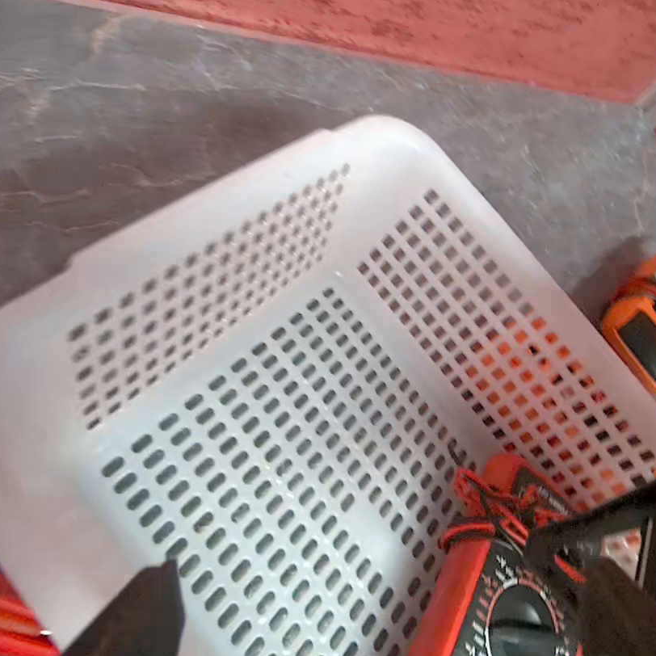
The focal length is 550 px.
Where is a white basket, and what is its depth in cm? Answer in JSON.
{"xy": [229, 402], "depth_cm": 30.2}
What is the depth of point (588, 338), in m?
0.310
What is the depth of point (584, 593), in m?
0.095
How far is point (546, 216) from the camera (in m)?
0.537
